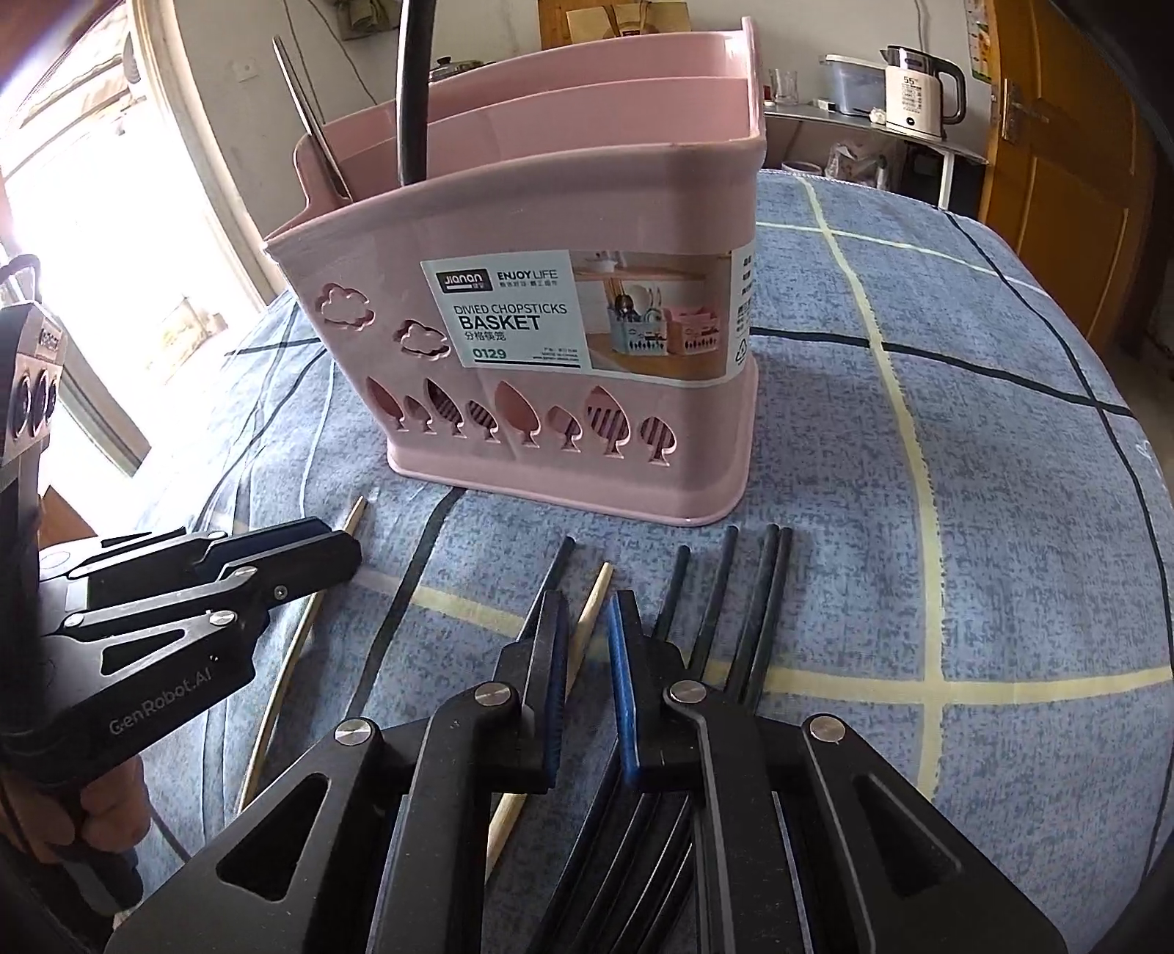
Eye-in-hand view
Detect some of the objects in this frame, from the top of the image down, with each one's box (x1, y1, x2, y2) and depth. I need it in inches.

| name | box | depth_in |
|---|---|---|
| pink plastic chopstick basket | [267, 19, 765, 525] | 3.8 |
| wooden chopstick | [237, 495, 367, 814] | 4.0 |
| black chopstick | [688, 525, 739, 680] | 4.5 |
| black chopstick | [517, 536, 576, 641] | 5.4 |
| wooden chopstick | [485, 562, 614, 882] | 3.8 |

